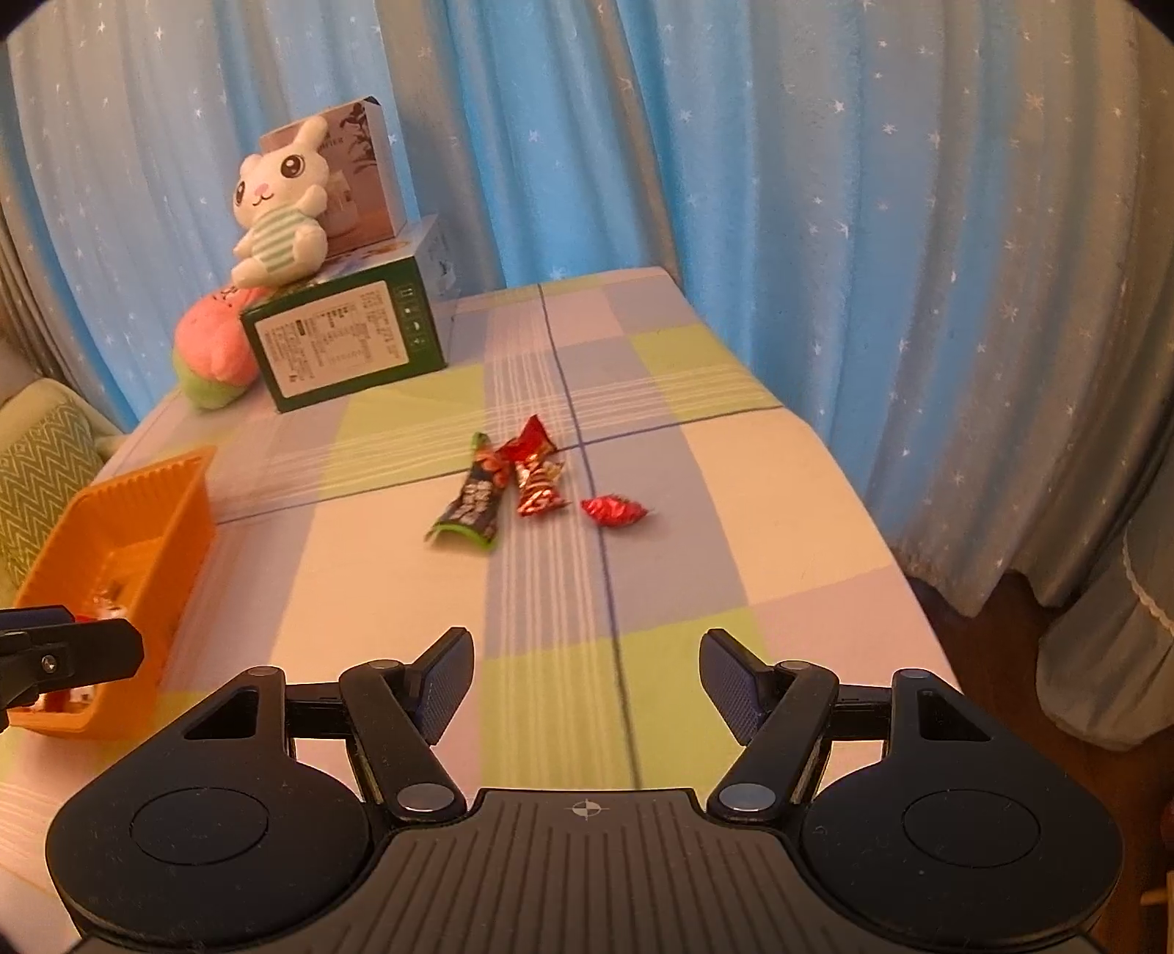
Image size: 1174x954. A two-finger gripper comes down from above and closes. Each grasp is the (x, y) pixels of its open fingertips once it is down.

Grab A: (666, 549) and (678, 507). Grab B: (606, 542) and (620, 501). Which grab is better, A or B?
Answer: B

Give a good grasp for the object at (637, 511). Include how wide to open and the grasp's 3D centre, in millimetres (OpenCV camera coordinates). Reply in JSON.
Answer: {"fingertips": [[599, 548], [627, 496]], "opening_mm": 48, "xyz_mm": [19, 8, 347]}

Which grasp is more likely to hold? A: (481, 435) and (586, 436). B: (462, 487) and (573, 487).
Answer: B

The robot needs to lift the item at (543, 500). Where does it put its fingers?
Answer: [[461, 465], [576, 462]]

